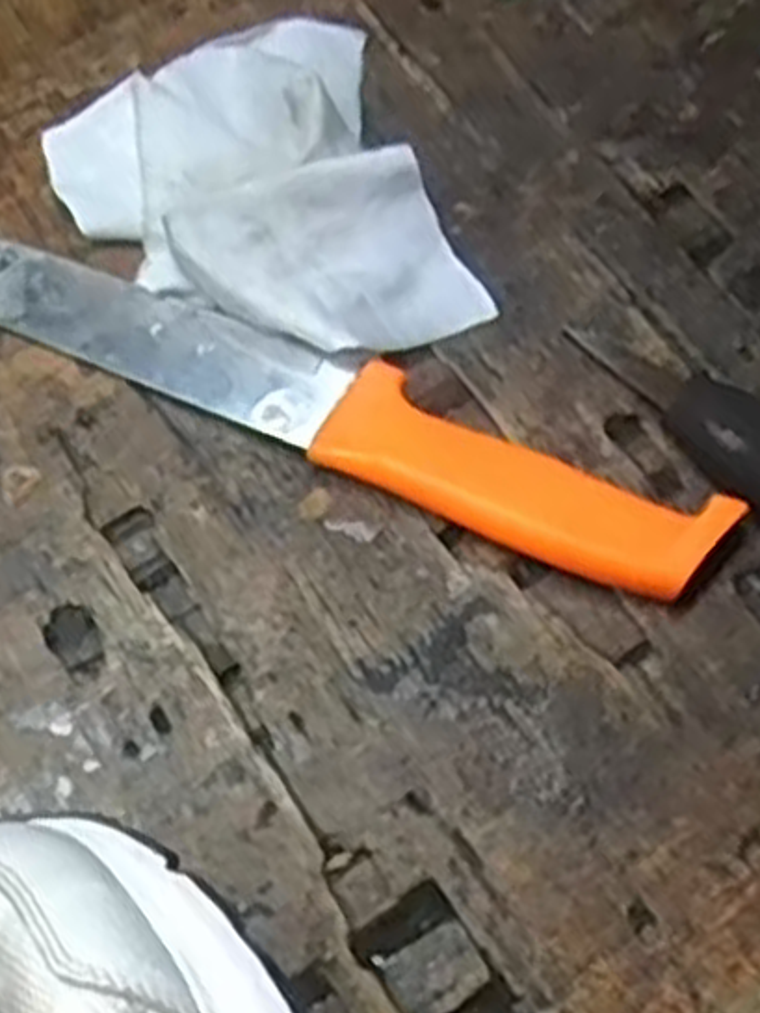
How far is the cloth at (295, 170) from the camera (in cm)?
39.7
